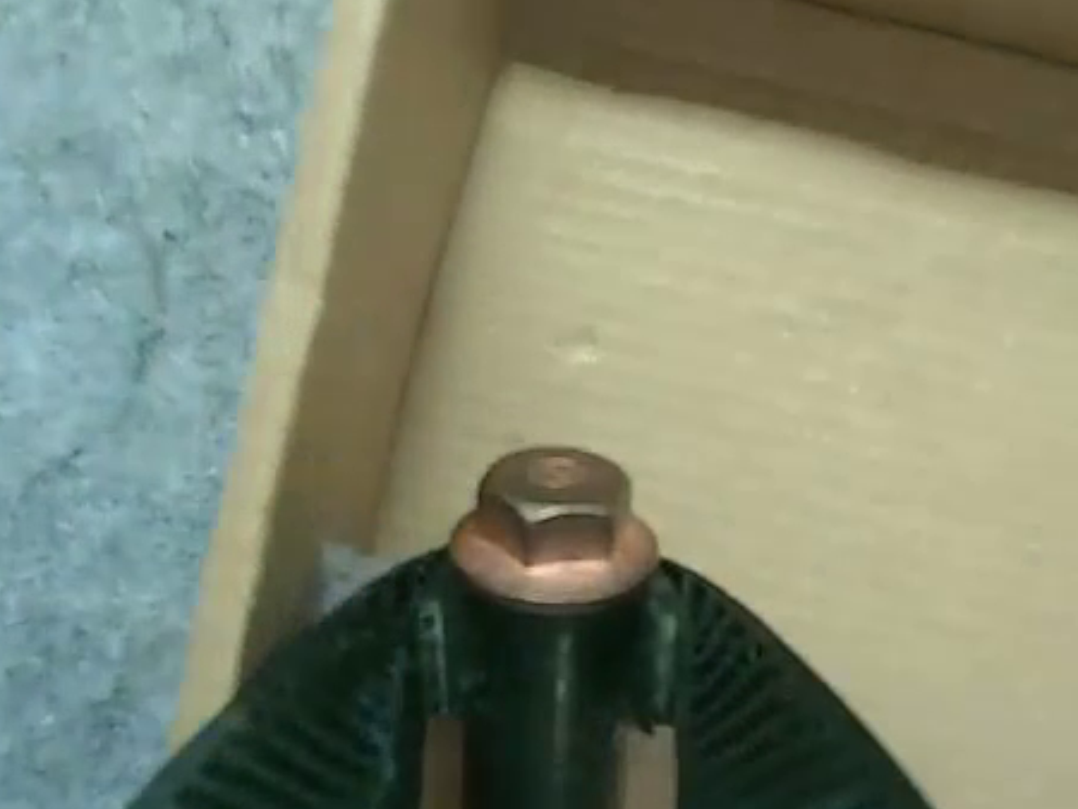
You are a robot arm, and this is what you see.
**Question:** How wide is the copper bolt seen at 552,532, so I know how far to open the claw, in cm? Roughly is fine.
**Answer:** 2

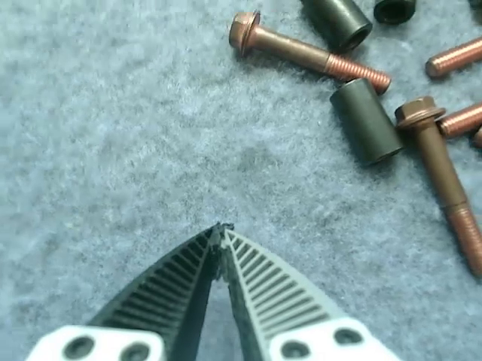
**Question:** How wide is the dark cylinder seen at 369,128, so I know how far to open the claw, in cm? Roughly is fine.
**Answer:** 2

